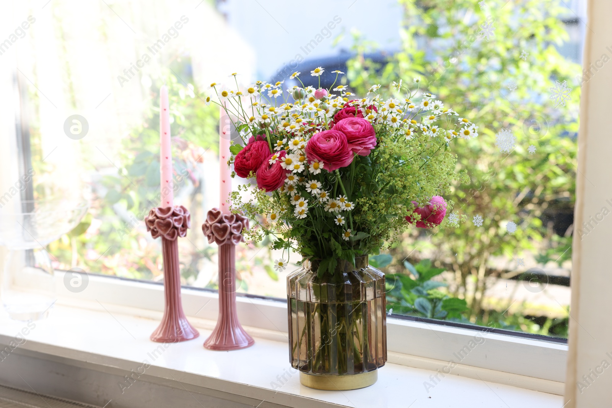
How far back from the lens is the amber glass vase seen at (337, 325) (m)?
1.09 meters
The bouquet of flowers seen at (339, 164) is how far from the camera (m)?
1.00 meters
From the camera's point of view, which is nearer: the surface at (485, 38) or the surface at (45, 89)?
the surface at (485, 38)
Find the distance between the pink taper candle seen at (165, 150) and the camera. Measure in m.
1.35 meters
